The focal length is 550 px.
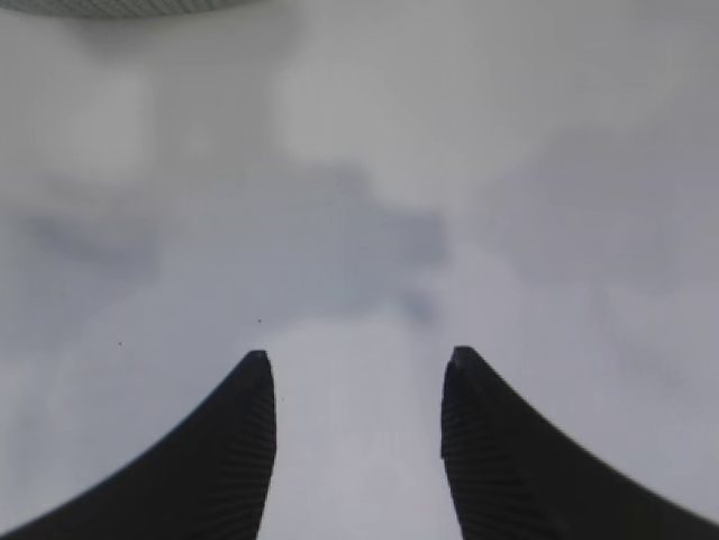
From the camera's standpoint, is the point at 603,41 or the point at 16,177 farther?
the point at 603,41

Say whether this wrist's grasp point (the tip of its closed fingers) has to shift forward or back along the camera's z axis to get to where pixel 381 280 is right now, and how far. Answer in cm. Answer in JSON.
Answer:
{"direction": "forward", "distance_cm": 11.2}

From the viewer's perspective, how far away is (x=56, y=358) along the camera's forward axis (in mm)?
221

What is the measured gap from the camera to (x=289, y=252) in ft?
0.759

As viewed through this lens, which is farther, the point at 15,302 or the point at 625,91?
the point at 625,91

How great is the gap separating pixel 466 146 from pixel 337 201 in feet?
0.202

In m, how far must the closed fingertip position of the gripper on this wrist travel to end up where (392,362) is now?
0.112

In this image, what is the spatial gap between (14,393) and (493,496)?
0.679ft

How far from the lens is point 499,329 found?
23.4cm

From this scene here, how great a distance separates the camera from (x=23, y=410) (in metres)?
0.218

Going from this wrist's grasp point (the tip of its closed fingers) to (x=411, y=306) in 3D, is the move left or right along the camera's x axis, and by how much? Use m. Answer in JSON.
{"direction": "right", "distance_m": 0.022}

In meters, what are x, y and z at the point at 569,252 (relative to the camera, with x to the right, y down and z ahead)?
(0.090, 0.002, 0.239)

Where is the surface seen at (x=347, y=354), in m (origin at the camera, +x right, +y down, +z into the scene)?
(-0.006, 0.044, 0.229)

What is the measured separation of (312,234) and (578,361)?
0.125 meters

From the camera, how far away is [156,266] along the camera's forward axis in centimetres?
22.7

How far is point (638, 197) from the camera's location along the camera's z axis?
0.244 m

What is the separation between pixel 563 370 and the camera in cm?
23.5

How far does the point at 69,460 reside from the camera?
8.58 inches

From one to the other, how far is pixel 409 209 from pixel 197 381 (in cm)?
11.3

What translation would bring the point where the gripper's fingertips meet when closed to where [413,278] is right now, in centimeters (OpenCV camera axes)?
(2.3, -1.3, 11.3)

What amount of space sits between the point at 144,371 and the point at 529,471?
187mm

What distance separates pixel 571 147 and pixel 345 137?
99mm

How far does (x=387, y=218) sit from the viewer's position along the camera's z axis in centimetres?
23.5

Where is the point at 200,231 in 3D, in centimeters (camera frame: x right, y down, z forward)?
(-6.7, -0.7, 23.0)
